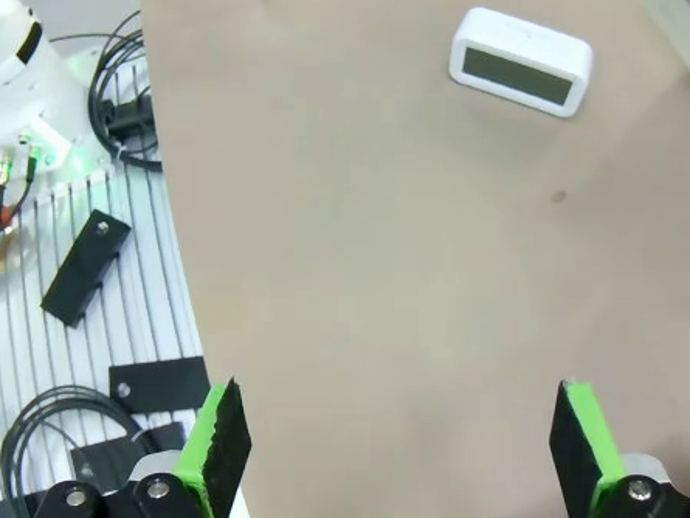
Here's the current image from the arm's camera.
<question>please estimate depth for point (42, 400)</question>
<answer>~62.3 cm.</answer>
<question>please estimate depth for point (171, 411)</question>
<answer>~59.7 cm.</answer>
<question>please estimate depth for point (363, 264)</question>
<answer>~49.9 cm.</answer>
